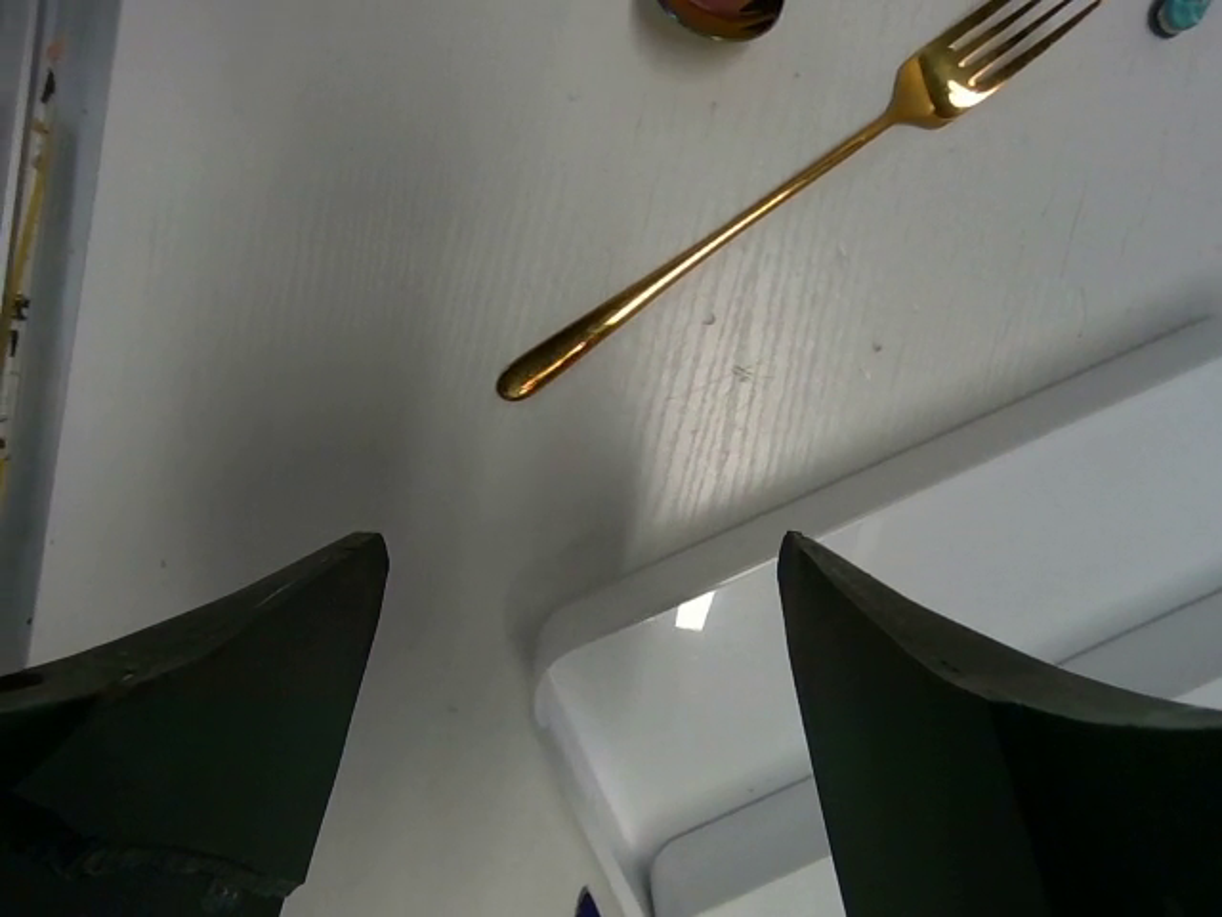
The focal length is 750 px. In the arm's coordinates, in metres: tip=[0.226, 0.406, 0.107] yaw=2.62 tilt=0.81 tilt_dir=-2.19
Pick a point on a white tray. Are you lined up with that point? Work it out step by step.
White tray: at (736, 698)
Spot straight below the gripper: (564, 498)
Gap right in the image ≈ 0.057 m
Gap up in the image ≈ -0.067 m
Image right, in the arm's axes = (cos(yaw), sin(yaw)) = (cos(2.62), sin(2.62)) = (-0.867, 0.498)
Image up, in the arm's axes = (-sin(yaw), cos(yaw)) = (-0.498, -0.867)
Move = gap right · image right + gap up · image up = 0.057 · (-0.867, 0.498) + (-0.067) · (-0.498, -0.867) = (-0.016, 0.086) m
Goal = tip + move = (0.226, 0.406) + (-0.016, 0.086) = (0.210, 0.492) m
Distance to move = √((-0.016)² + 0.086²) = 0.087 m
Lined up (within 0.02 m)? 0.087 ≥ 0.02, so no
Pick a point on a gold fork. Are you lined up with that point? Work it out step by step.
Gold fork: at (764, 201)
Spot straight below the gripper: (564, 498)
Gap right in the image ≈ 0.061 m
Gap up in the image ≈ 0.094 m
Image right, in the arm's axes = (cos(yaw), sin(yaw)) = (cos(2.62), sin(2.62)) = (-0.867, 0.498)
Image up, in the arm's axes = (-sin(yaw), cos(yaw)) = (-0.498, -0.867)
Move = gap right · image right + gap up · image up = 0.061 · (-0.867, 0.498) + 0.094 · (-0.498, -0.867) = (-0.100, -0.051) m
Goal = tip + move = (0.226, 0.406) + (-0.100, -0.051) = (0.126, 0.355) m
Distance to move = √((-0.100)² + (-0.051)²) = 0.112 m
Lined up (within 0.02 m)? 0.112 ≥ 0.02, so no
